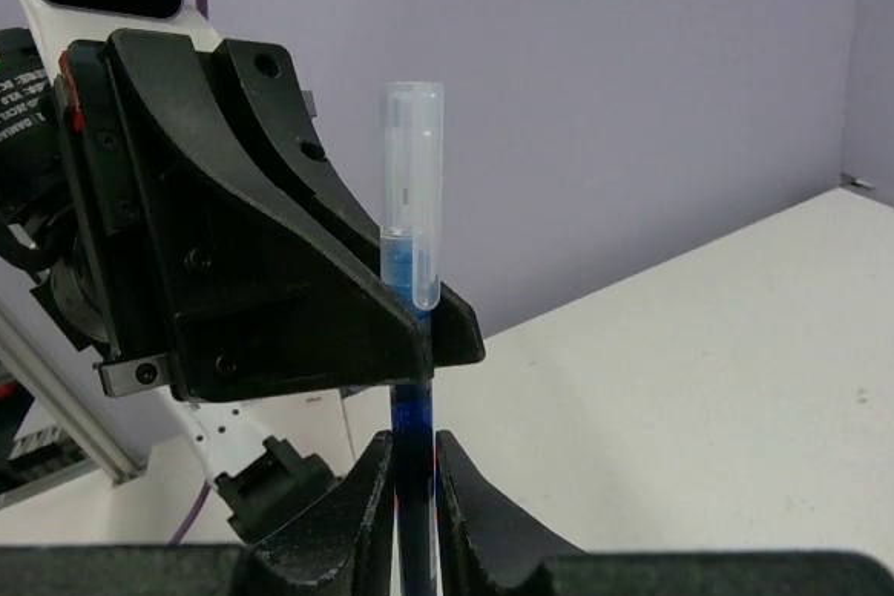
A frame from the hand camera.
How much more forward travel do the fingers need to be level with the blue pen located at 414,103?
0.025 meters ahead.
